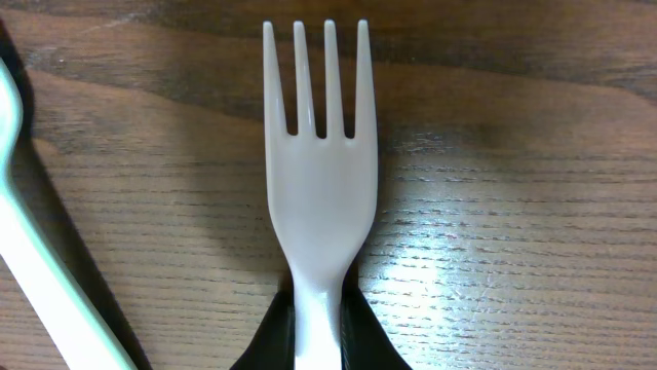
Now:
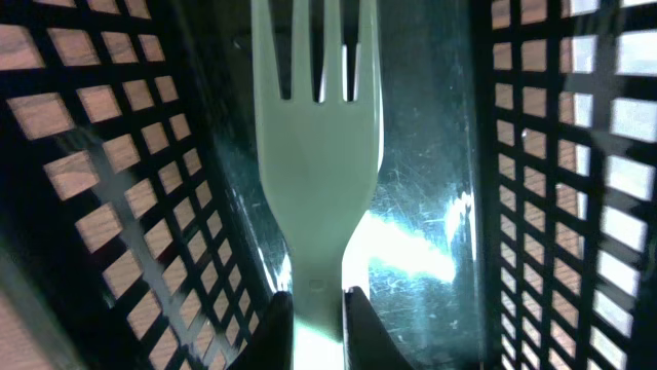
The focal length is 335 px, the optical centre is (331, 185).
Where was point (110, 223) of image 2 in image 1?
[579, 199]
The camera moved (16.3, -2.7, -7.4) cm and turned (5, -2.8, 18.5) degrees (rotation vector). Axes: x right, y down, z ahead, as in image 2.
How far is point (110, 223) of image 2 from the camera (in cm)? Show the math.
Match in image 1: (579, 199)
Lens distortion: small
Corrected for the turn = (579, 199) rotated by (-5, 2.8, -18.5) degrees = (600, 144)
Parallax in x = 600 - 110 = 490 px
Pixels from centre = 600 - 331 = 269 px
Depth = (focal length · move right - pixels from centre · move ahead) / parallax = (335 · 16.3 - 269 · (-7.4)) / 490 = (5460.5 - (-1990.6)) / 490 = 7451.1 / 490 = 15.2 cm
